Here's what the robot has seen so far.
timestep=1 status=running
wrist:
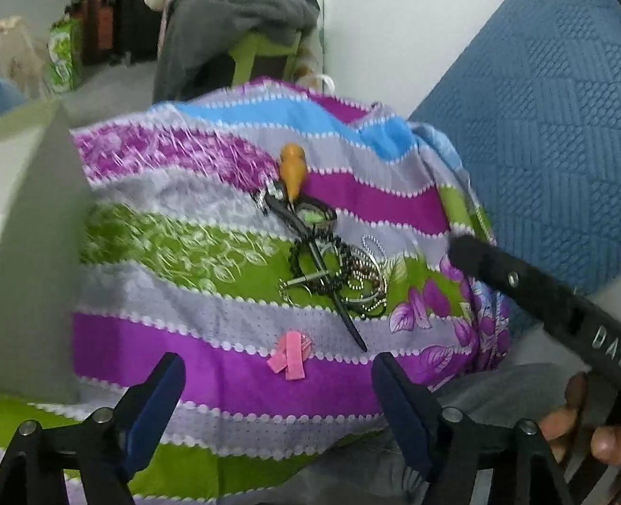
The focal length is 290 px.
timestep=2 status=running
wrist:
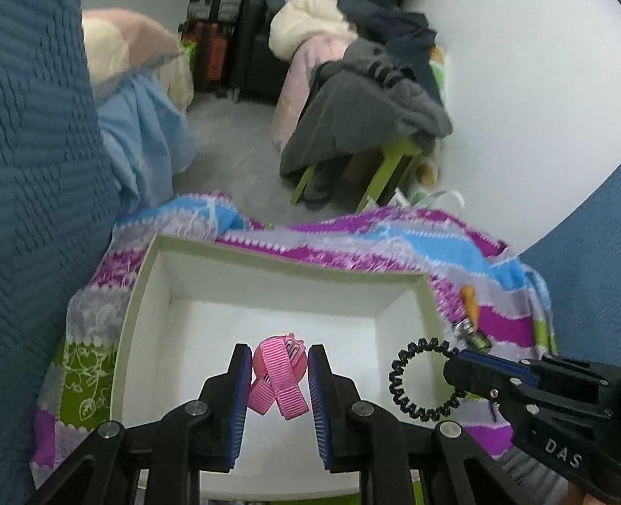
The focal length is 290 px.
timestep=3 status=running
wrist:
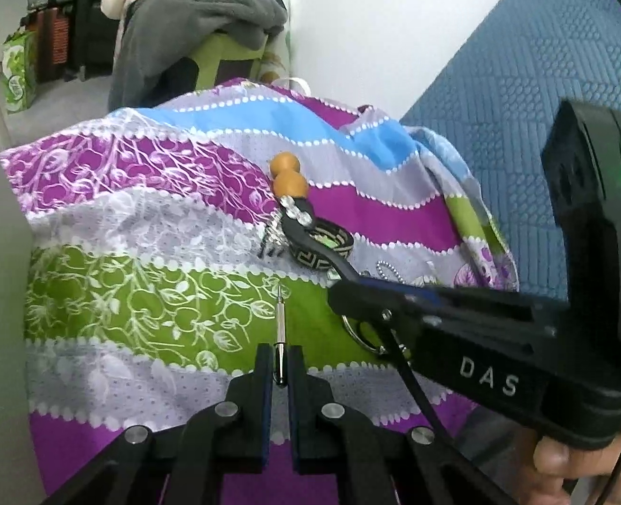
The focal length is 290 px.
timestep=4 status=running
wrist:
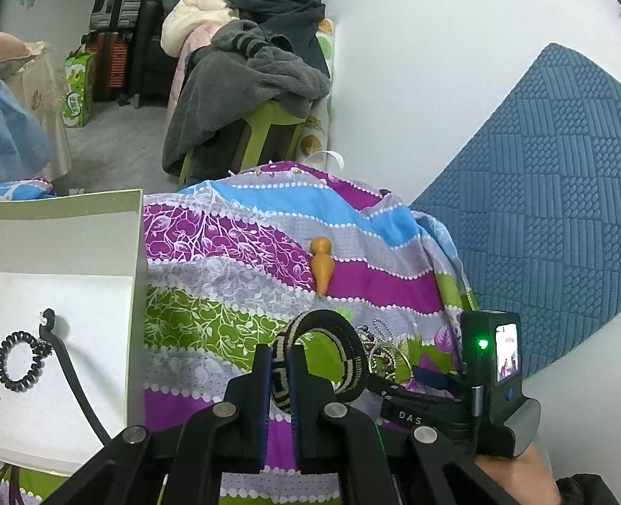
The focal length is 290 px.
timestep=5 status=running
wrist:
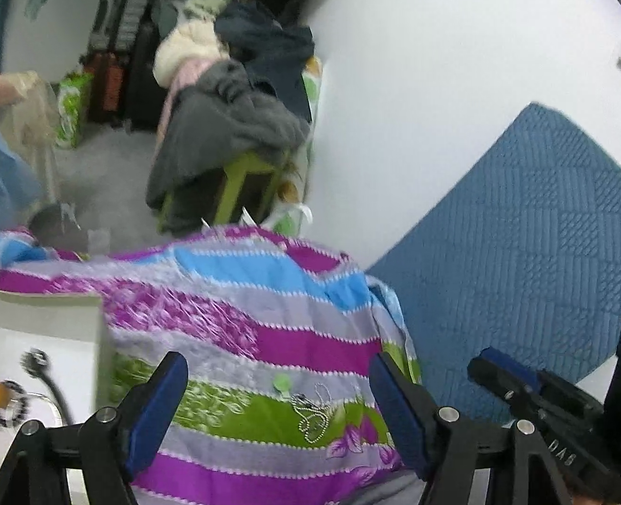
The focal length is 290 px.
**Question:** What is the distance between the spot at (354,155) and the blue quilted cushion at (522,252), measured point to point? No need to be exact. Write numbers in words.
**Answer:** twenty inches

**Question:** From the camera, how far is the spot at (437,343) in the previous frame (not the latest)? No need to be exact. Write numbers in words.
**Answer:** fifteen inches

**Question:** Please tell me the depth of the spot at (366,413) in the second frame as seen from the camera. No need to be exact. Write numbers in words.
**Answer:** three inches

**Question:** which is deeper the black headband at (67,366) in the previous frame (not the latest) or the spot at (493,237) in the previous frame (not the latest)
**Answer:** the spot at (493,237) in the previous frame (not the latest)

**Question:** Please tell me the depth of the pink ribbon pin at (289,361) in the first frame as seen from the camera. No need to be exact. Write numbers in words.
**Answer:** seven inches

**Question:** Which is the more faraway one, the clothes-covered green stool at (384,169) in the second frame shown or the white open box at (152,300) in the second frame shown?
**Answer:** the clothes-covered green stool

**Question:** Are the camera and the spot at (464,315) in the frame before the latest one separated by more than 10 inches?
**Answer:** no

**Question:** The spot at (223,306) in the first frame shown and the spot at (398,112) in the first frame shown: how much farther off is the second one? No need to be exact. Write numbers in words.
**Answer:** thirteen inches

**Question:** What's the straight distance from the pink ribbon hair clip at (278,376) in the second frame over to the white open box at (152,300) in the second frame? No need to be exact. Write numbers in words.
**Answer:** six inches

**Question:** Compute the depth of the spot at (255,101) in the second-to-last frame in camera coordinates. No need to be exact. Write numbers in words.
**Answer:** twenty-four inches

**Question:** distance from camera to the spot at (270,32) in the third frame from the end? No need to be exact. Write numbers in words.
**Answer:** twenty-four inches

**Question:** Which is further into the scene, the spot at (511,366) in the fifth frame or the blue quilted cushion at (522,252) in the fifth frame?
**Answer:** the blue quilted cushion at (522,252) in the fifth frame

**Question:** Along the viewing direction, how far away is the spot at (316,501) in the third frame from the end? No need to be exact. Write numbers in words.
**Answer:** four inches

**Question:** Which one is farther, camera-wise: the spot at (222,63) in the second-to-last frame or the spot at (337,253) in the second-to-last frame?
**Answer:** the spot at (222,63) in the second-to-last frame

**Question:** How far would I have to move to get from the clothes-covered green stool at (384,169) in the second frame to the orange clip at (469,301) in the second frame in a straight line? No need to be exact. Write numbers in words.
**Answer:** nineteen inches

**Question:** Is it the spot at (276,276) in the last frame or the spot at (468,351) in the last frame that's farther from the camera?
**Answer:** the spot at (276,276) in the last frame

